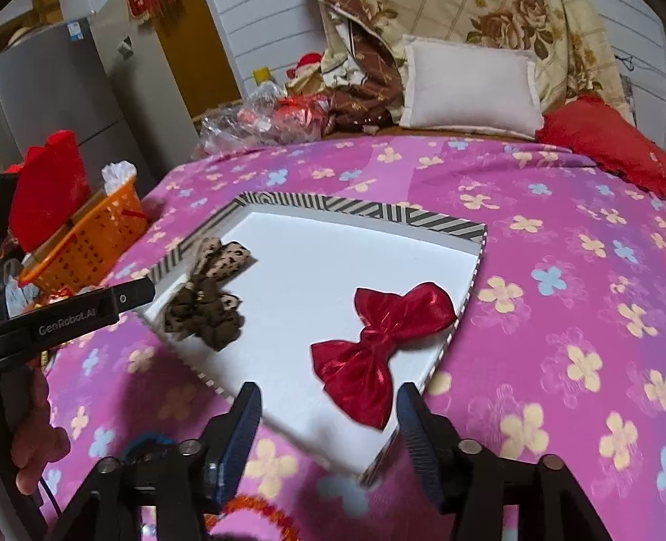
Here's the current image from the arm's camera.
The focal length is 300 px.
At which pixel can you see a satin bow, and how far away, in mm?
x=377, y=348, 189 millimetres
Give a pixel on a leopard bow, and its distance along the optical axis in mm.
x=206, y=304, 260 millimetres
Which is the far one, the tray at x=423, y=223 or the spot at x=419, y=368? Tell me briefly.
The tray at x=423, y=223, I'd say.
